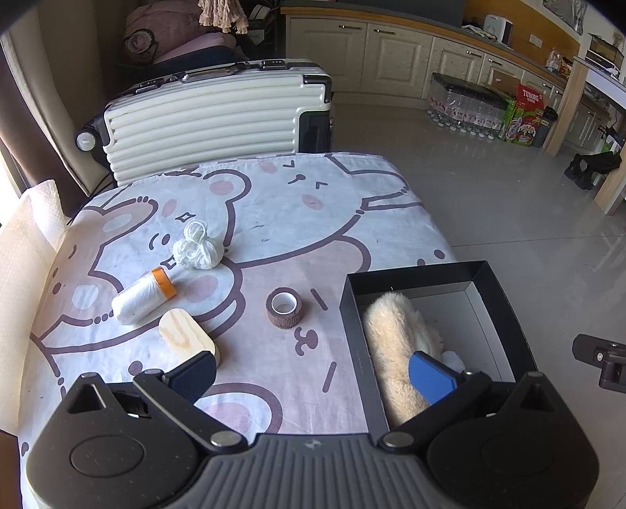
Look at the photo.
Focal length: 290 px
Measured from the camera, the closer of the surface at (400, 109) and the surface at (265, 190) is the surface at (265, 190).
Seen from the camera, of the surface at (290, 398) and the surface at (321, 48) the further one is the surface at (321, 48).
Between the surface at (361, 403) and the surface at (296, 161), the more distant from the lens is the surface at (296, 161).
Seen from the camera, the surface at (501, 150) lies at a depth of 111 cm.
